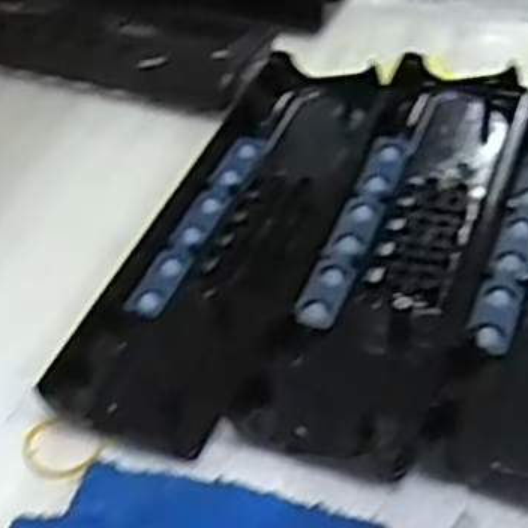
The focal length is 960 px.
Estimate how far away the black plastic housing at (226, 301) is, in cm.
44.5
